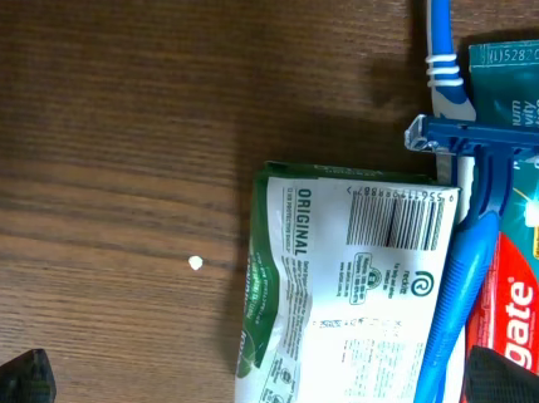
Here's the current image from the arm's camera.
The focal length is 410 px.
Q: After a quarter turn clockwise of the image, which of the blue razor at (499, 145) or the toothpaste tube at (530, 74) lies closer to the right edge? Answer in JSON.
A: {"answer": "the toothpaste tube"}
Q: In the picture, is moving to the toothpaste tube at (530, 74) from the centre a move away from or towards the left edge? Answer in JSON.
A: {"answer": "away from"}
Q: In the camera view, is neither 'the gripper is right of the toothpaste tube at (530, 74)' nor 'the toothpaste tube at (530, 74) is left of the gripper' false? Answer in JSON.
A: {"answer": "no"}
